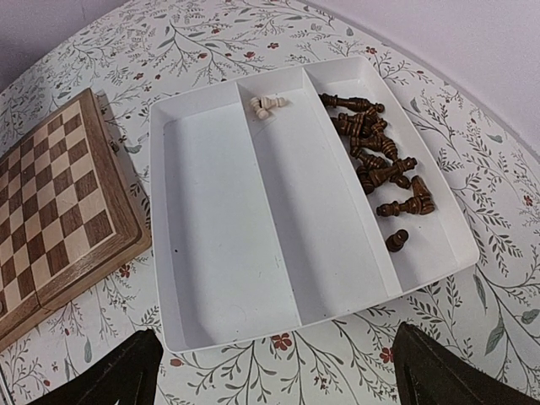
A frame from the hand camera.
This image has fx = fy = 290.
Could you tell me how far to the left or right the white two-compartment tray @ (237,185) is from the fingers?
Around 3.4 centimetres to the left.
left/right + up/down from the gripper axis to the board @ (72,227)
The gripper should go 20.8 centimetres to the left and 4.4 centimetres down.
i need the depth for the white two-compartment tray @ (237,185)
28.2 centimetres from the camera.
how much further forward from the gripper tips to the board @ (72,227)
Approx. 15.3 centimetres.
